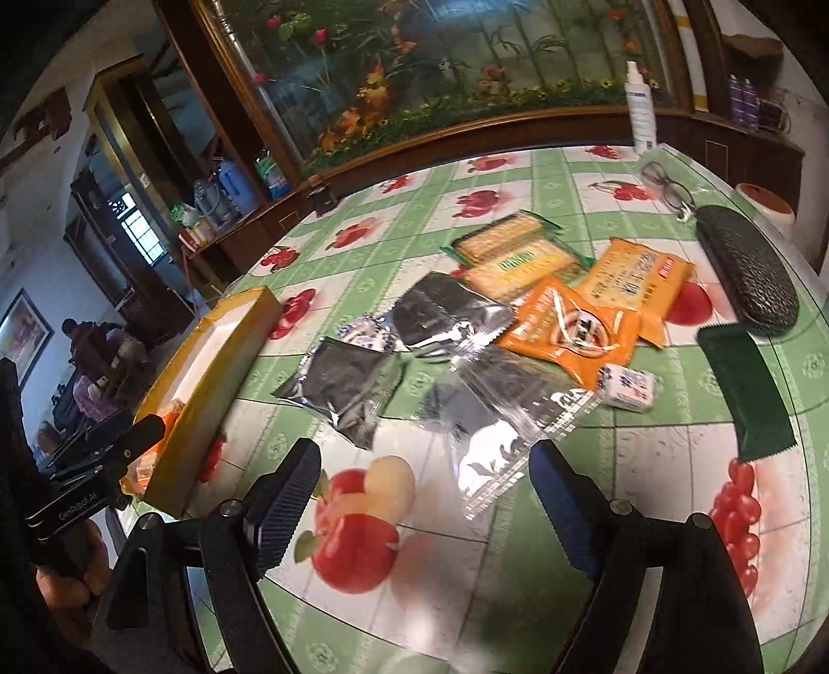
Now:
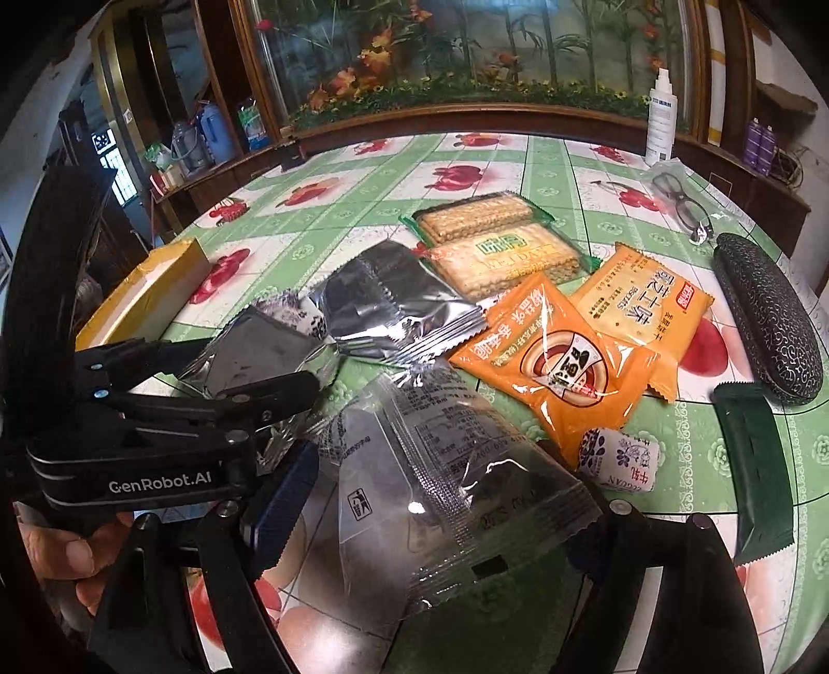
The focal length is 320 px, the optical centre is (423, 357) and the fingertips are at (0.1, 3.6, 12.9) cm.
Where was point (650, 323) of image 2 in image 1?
[637, 293]
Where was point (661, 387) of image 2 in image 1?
[651, 337]
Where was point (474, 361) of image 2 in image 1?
[515, 342]
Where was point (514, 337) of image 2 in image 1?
[539, 321]
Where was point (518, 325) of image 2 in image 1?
[541, 313]
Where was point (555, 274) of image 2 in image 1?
[559, 277]
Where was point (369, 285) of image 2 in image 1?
[427, 306]
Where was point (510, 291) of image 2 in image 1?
[531, 292]
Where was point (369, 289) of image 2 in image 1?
[427, 309]
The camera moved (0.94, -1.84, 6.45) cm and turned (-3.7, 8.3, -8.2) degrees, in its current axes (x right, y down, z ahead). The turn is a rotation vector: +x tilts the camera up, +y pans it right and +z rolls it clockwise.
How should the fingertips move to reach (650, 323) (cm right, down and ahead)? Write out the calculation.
Same point in image 1: (637, 293)
Lens distortion: too large to triangulate
Depth by eye ≈ 13.1 cm
Right of the camera ≈ 11.5 cm
Down from the camera ≈ -1.7 cm
From the fingertips = (right, down, depth) − fingertips = (11.5, -1.7, 13.1) − (0.1, 3.6, 12.9) = (11.4, -5.3, 0.2) cm
Between the fingers? no
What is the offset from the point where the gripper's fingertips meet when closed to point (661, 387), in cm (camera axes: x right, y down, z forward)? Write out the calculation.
Same point in image 1: (651, 337)
Lens distortion: large, but it has little effect on this depth
Corrected for the turn = (651, 337) rotated by (3.7, -8.3, 8.2) degrees = (590, 346)
Disparity in x = 590 − 661 = -71 px
Pixels from centre = 590 − 423 = 167 px
Depth = (focal length × move right − pixels from centre × move ahead) / disparity = (320 × 0.94 − 167 × 6.45) / (-71) = (300.8 − 1077.15) / (-71) = -776.35 / (-71) = 10.9 cm
Right of the camera ≈ 10.2 cm
Down from the camera ≈ 1.3 cm
From the fingertips = (right, down, depth) − fingertips = (10.2, 1.3, 10.9) − (0.1, 3.6, 12.9) = (10.1, -2.3, -2.0) cm
Between the fingers? no
